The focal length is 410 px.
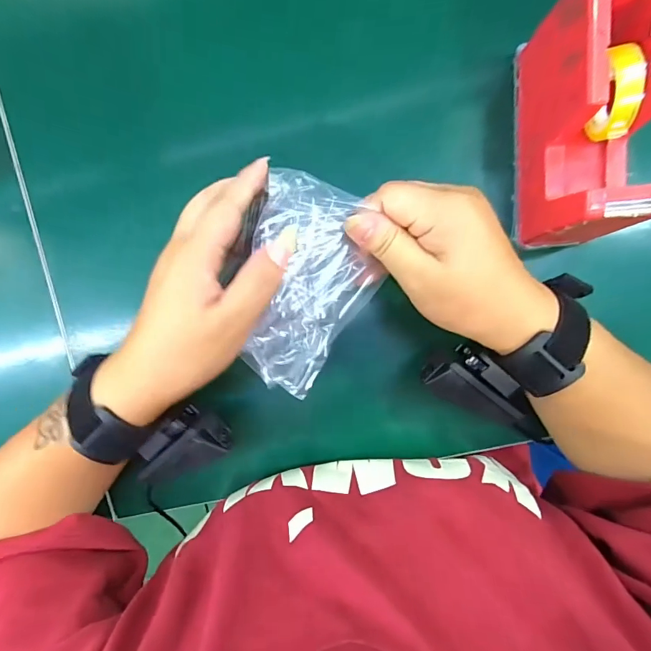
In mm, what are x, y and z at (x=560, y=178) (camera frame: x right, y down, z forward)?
(146, -89, 280)

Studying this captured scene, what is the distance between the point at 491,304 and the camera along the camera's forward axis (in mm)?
220

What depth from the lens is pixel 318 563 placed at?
0.659 ft

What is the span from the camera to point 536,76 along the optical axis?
0.953ft

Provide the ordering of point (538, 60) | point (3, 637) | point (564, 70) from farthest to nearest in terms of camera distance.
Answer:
point (538, 60), point (564, 70), point (3, 637)

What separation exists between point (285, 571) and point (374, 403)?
15.1cm

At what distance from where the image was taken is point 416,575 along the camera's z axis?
18.9 centimetres

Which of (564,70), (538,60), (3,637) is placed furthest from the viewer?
(538,60)

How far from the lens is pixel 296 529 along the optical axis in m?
0.22

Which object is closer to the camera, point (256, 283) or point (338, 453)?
point (256, 283)

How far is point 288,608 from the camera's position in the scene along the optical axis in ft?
0.59

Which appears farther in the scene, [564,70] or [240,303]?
[564,70]

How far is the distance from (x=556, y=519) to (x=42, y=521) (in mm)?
323

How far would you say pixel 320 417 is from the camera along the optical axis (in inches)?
12.93

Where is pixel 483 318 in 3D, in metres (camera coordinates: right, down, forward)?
(0.082, -0.002, 0.223)

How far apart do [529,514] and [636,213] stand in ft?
0.58

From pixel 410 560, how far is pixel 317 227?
180 millimetres

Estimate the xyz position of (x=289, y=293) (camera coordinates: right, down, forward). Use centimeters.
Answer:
(-2.0, -1.6, 23.1)

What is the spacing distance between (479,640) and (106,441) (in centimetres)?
20.2

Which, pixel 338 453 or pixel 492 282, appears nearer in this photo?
pixel 492 282

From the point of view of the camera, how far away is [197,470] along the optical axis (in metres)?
0.30

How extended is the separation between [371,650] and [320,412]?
18.4 centimetres

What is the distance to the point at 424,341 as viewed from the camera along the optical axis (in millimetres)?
303
